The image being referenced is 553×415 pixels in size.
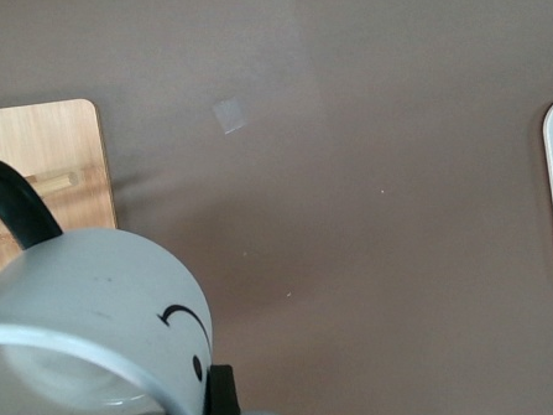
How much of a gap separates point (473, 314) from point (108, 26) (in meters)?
0.482

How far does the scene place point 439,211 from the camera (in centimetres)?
51.8

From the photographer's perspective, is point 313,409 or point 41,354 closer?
point 41,354

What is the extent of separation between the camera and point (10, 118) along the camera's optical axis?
43.0 centimetres

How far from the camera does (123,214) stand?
46.7cm

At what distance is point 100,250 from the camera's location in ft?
0.495

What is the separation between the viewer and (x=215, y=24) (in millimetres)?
454

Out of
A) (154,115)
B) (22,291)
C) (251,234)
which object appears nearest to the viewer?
(22,291)

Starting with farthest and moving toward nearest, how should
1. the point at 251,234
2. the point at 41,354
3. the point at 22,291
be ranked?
the point at 251,234
the point at 41,354
the point at 22,291

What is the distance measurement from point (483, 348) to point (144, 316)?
0.516 metres

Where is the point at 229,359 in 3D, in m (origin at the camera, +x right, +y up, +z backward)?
(-0.051, -0.162, -0.507)

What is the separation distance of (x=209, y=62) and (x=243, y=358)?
1.003 feet

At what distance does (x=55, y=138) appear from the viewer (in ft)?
1.440

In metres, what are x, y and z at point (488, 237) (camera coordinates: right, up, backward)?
(0.226, -0.032, -0.531)

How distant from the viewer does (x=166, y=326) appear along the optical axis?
0.436 feet

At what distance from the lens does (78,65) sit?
0.439 meters

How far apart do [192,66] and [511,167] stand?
0.347m

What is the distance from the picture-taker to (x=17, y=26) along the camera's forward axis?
426 mm

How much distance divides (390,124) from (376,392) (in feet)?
0.957

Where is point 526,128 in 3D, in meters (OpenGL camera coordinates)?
(0.259, 0.082, -0.519)

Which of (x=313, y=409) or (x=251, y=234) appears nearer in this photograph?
(x=251, y=234)

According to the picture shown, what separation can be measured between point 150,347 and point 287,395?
0.441 metres

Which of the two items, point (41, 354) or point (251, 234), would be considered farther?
point (251, 234)
